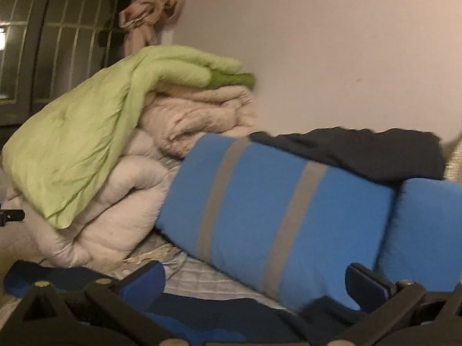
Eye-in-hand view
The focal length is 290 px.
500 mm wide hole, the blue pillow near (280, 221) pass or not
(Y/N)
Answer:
Y
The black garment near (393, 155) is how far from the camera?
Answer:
Roughly 543 mm
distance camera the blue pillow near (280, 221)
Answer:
Roughly 592 mm
